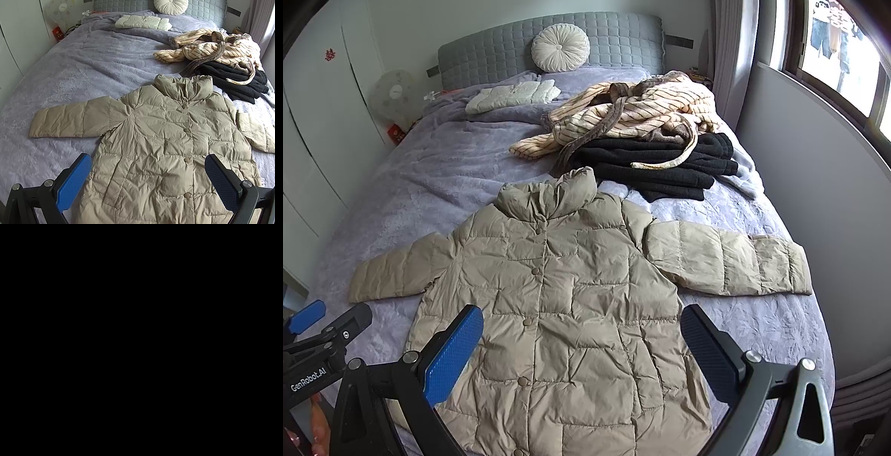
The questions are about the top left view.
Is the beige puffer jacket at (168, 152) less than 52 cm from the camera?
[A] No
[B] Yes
B
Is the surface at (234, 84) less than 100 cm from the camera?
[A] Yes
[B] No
A
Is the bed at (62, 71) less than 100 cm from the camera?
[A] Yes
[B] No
A
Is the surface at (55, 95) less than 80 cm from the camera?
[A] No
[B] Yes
B
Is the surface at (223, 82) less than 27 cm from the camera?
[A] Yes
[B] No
B
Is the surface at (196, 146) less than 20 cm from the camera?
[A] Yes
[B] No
B
